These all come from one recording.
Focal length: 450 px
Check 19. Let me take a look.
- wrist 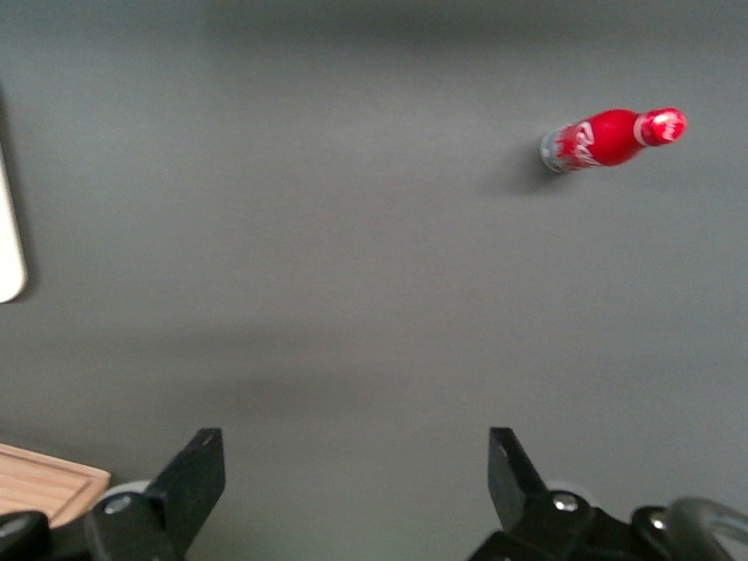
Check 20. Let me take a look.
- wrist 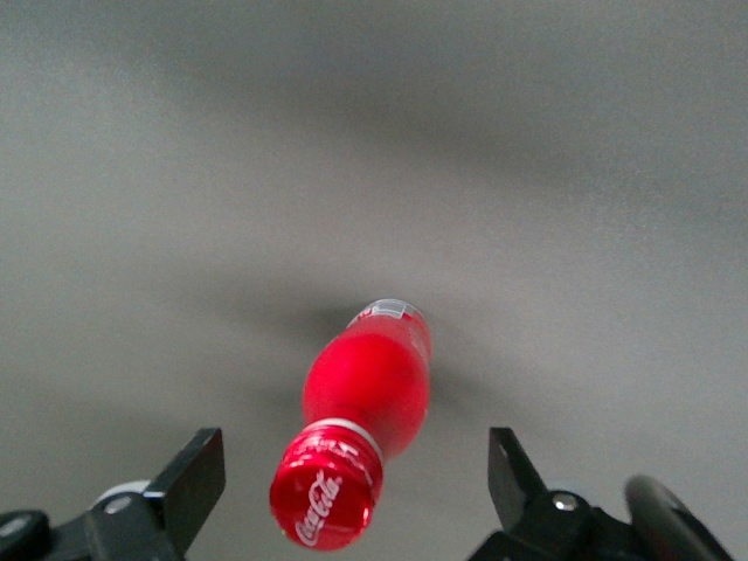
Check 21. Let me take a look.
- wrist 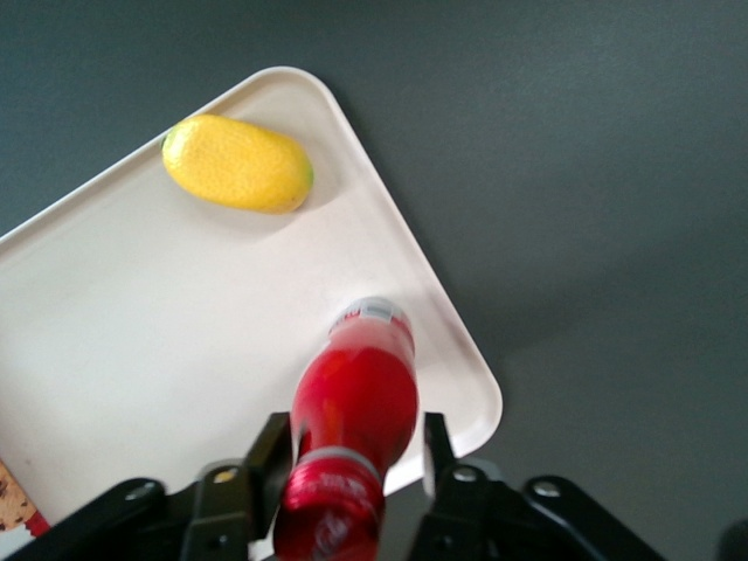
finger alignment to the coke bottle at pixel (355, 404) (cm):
right: 0.2; up: 1.4
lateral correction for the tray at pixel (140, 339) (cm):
left: 14.5
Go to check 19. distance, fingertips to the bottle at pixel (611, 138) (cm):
36.7
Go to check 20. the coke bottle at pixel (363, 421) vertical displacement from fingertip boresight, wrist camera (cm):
up: 1.3
